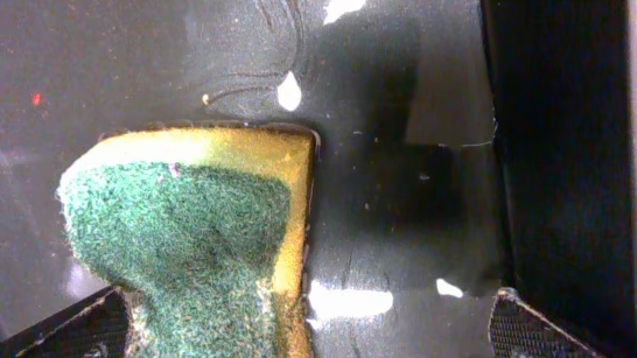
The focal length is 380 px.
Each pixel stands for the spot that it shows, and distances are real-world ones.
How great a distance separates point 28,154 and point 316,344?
0.106m

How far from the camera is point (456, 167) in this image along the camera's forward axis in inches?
3.94

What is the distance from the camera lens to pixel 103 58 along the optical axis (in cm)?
10.0

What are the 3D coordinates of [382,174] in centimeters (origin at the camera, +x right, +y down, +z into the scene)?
(1.7, -0.1, 10.3)

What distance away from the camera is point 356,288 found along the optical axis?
0.373 ft

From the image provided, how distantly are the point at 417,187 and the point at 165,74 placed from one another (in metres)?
0.074

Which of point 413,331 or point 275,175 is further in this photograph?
point 413,331

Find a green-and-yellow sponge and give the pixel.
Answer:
(189, 240)

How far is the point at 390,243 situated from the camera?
0.355ft

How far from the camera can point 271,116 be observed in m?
0.101

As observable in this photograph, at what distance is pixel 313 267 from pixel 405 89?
5.7 centimetres

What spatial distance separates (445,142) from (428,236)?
2.7 centimetres

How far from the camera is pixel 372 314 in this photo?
11.6cm

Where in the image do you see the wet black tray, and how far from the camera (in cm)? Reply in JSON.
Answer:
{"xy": [405, 77], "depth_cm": 9.4}

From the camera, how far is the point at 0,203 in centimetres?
11.6

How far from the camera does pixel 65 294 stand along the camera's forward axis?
12.5cm

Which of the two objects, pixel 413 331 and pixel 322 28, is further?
pixel 413 331

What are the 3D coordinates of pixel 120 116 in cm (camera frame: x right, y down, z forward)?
(-5.6, -1.8, 10.4)
